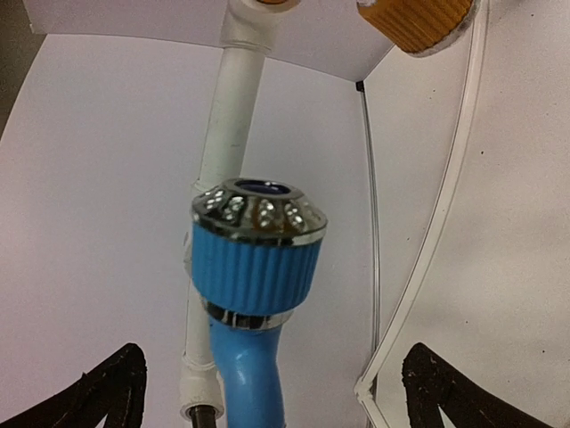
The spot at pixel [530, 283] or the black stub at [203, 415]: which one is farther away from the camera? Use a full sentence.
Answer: In this photo, of the spot at pixel [530, 283] and the black stub at [203, 415], the more distant one is the spot at pixel [530, 283].
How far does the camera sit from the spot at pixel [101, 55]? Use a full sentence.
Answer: The camera is separated from the spot at pixel [101, 55] by 633 millimeters.
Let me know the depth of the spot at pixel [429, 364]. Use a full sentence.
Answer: The spot at pixel [429, 364] appears at a camera distance of 78 millimeters.
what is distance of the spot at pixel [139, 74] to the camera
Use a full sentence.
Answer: The spot at pixel [139, 74] is at a depth of 650 millimeters.
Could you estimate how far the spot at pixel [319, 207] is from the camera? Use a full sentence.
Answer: The camera sees the spot at pixel [319, 207] at a depth of 687 millimeters.
